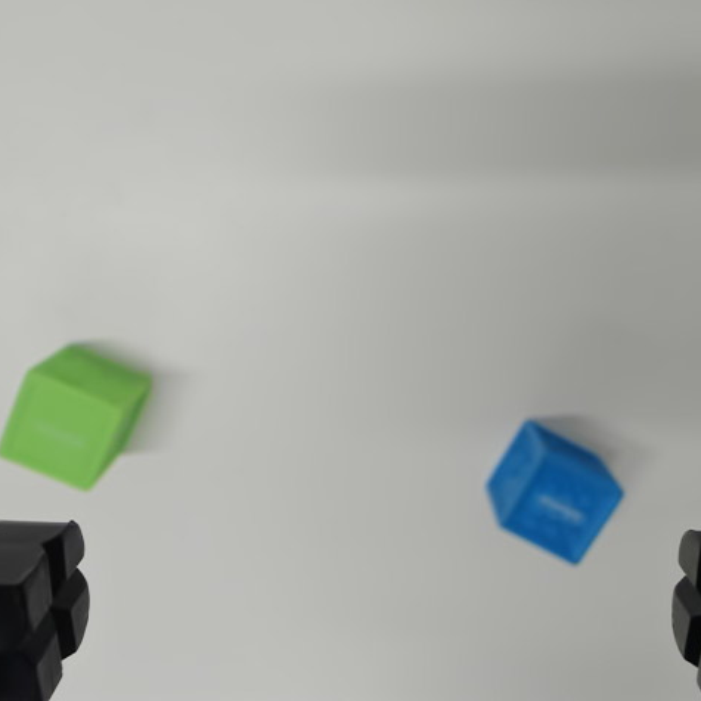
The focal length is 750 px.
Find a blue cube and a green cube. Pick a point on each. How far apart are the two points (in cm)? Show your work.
Blue cube: pixel (554, 490), depth ~ 42.5 cm
Green cube: pixel (73, 413), depth ~ 40.2 cm
Difference across the image ~ 26.6 cm
Depth difference = 42.5 - 40.2 = 2.3 cm
Distance = sqrt(difference across the image**2 + depth difference**2) = sqrt(26.6**2 + 2.3**2) = 26.7 cm
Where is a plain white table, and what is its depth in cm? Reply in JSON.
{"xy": [385, 185], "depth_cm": 43.0}
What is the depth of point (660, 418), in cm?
46.9
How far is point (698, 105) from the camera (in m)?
0.42
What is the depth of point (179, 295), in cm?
44.5
